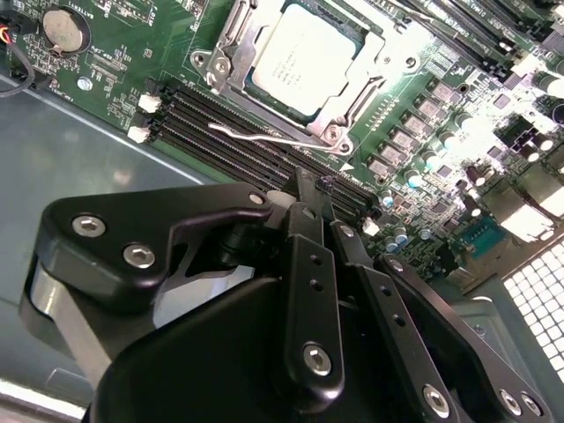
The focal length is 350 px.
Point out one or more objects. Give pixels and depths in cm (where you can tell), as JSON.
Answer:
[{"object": "green motherboard", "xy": [115, 53], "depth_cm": 18.6}, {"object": "thin wire locking lever", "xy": [264, 137]}, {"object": "cpu cover", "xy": [264, 35], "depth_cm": 16.9}]

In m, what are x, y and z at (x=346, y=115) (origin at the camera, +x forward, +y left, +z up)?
(0.190, -0.036, 0.052)

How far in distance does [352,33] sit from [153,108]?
108 mm

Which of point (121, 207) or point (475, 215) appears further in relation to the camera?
point (475, 215)

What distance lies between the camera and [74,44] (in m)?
0.18

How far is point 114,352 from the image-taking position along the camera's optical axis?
6.2 cm

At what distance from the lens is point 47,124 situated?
202 mm

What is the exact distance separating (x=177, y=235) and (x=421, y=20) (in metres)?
0.15

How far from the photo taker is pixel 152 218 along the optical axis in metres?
0.08

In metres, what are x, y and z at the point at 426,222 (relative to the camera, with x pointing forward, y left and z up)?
(0.229, -0.097, -0.008)

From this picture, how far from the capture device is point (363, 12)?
0.539ft

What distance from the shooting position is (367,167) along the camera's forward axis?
8.31 inches

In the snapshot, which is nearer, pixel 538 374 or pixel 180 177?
pixel 538 374

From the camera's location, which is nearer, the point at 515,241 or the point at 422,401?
the point at 422,401

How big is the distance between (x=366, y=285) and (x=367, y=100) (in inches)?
4.78

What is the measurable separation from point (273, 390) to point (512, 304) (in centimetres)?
18.5

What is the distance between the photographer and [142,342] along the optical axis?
6.1cm

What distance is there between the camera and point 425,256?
24.5 centimetres
